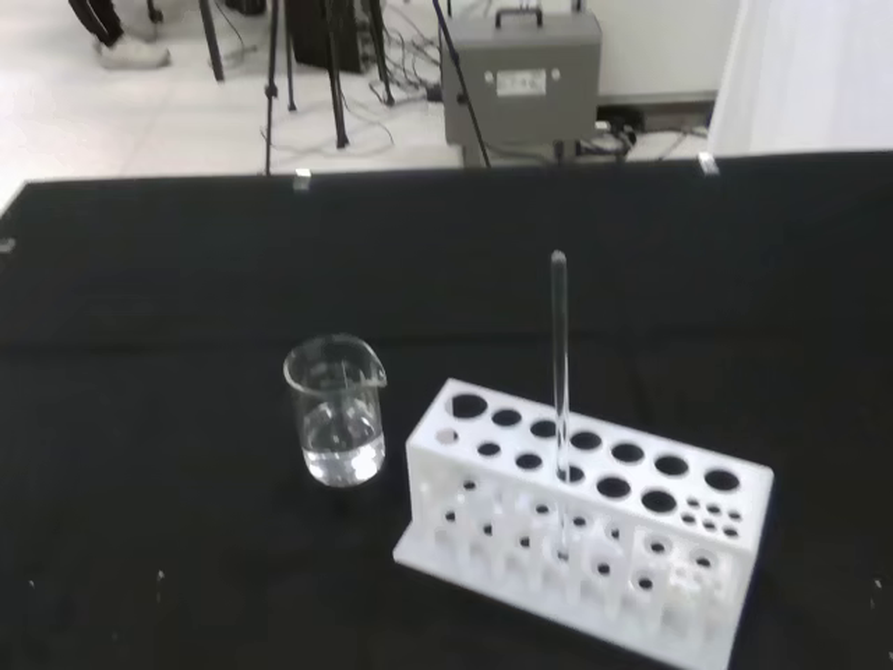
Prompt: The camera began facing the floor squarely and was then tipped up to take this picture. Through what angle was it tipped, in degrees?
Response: 51

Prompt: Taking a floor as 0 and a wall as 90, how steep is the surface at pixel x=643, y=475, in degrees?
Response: 2

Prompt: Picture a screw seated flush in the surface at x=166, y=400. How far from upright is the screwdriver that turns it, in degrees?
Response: 0

